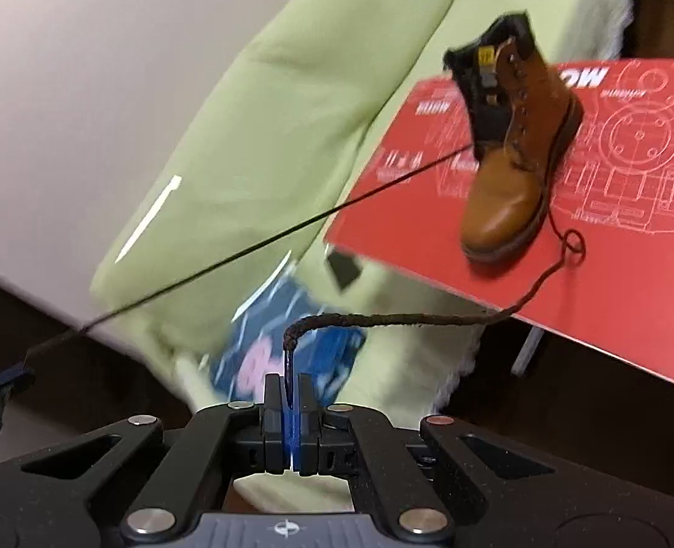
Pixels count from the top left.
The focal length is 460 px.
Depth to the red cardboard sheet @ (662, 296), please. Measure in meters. The camera is 0.356 m from the red cardboard sheet @ (662, 296).
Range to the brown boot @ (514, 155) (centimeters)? The camera is 47.5 cm from the brown boot @ (514, 155).
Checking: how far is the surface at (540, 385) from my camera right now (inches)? Estimated at 39.9 in.
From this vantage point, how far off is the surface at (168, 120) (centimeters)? Somewhere near 144.9 cm.
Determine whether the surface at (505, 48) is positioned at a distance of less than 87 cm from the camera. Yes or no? Yes.
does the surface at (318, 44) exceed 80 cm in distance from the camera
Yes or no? Yes.
